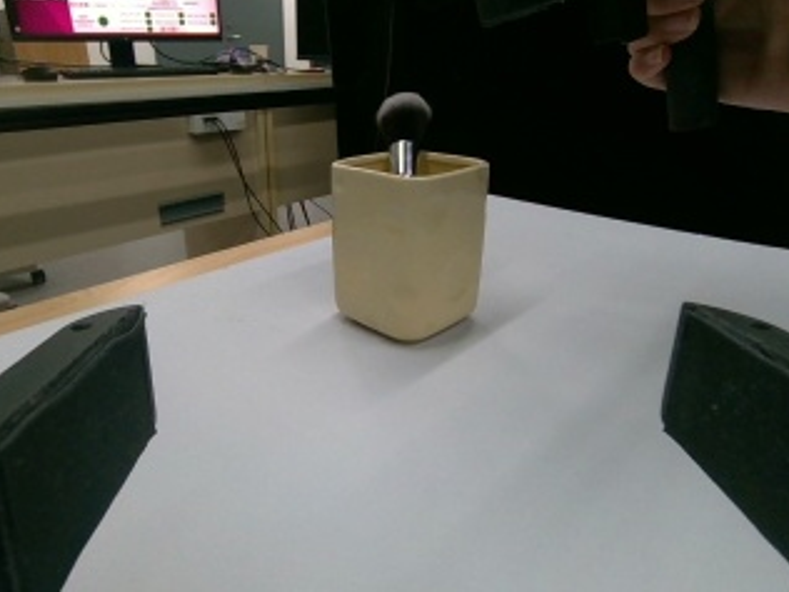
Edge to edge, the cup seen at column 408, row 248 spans 3.9 inches.
